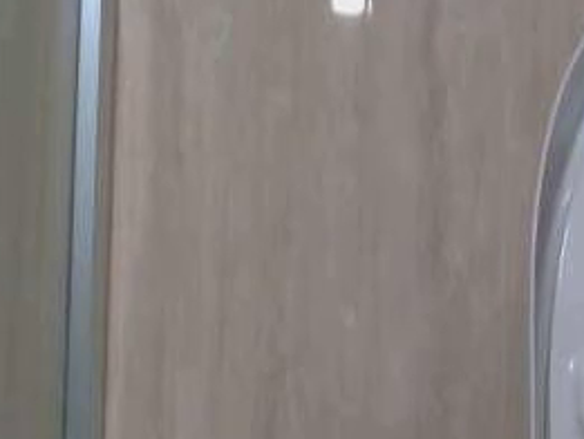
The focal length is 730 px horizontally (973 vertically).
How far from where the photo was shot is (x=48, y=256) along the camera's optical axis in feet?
2.40

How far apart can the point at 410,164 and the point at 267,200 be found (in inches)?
6.05

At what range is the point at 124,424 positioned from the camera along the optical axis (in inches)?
29.32

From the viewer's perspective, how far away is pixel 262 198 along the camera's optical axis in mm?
777

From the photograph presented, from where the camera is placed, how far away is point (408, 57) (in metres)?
0.79

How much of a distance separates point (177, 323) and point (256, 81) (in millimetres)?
207

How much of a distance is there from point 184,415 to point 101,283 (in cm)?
12.9

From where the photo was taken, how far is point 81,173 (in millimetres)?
752

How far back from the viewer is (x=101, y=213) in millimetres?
761

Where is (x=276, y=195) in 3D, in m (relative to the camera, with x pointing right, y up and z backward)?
(-0.016, 0.016, -0.777)

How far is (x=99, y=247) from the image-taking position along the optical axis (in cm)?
75.7

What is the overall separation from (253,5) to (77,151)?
21.6cm

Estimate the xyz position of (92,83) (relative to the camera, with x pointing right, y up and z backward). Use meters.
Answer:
(-0.198, 0.098, -0.769)

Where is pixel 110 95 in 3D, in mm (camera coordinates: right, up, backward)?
(-186, 93, -793)

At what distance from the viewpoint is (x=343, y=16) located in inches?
31.59

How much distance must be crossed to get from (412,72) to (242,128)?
0.19 m

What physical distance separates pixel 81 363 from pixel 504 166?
0.46 metres

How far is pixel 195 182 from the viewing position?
0.78 meters
